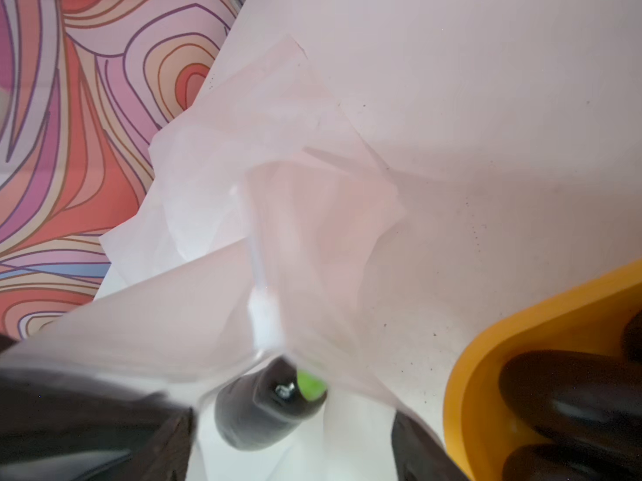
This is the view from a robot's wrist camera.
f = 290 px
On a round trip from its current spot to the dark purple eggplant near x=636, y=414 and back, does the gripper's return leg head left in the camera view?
yes

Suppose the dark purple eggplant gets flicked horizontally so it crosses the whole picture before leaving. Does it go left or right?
left

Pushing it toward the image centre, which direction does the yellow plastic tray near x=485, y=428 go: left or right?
left

